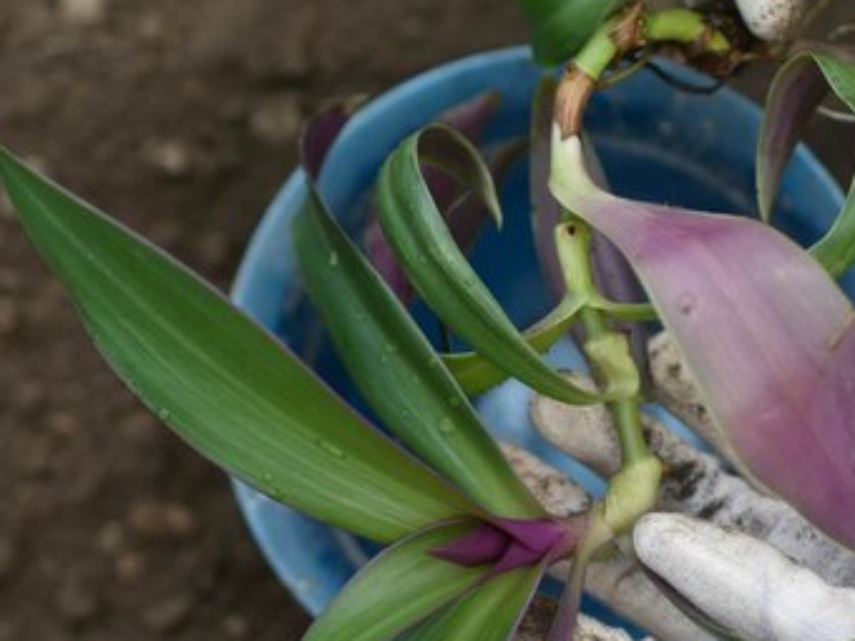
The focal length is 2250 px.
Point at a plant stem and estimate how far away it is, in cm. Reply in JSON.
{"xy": [577, 252], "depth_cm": 61.7}
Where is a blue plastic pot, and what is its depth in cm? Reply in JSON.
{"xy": [634, 164], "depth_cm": 77.6}
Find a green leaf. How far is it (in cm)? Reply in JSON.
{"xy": [222, 370], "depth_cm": 57.5}
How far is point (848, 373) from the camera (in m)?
0.527
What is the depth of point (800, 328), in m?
0.528
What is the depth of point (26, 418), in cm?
78.9
